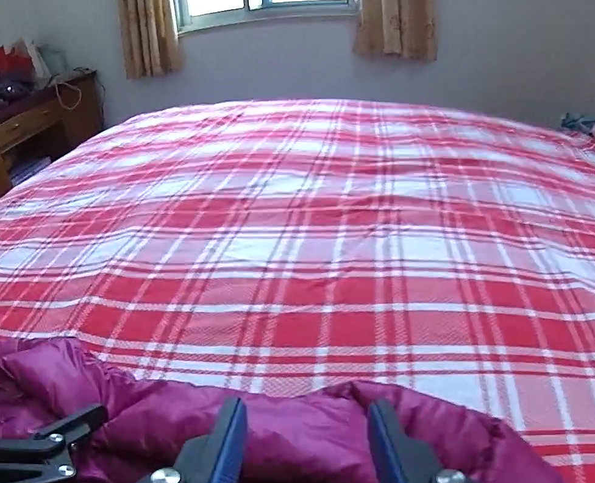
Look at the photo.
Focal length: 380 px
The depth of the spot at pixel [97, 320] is 0.277 meters.
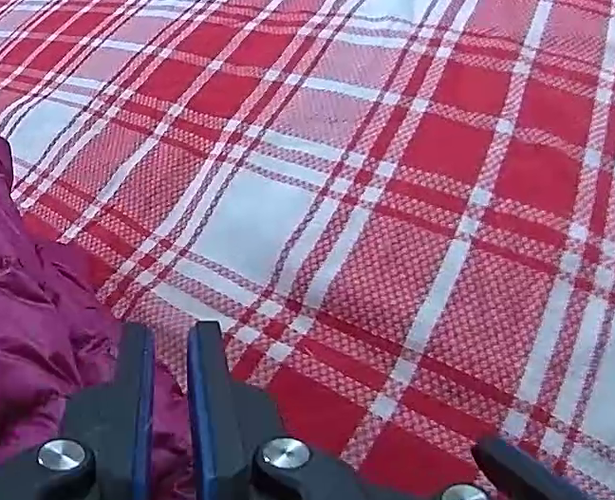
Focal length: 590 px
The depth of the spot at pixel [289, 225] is 0.233 meters.
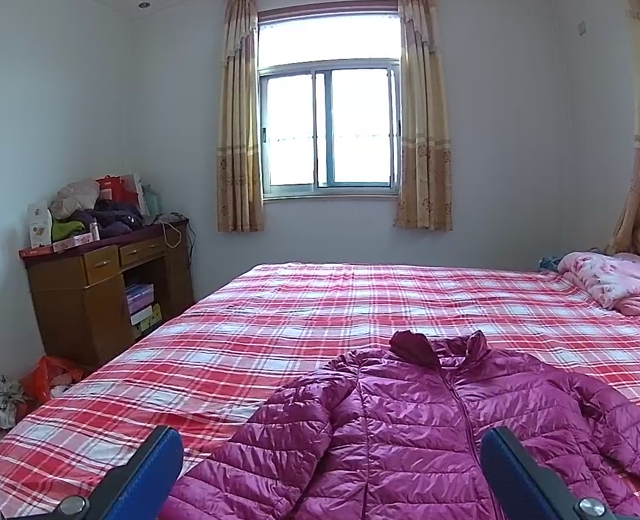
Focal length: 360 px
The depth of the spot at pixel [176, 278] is 2.466 meters.
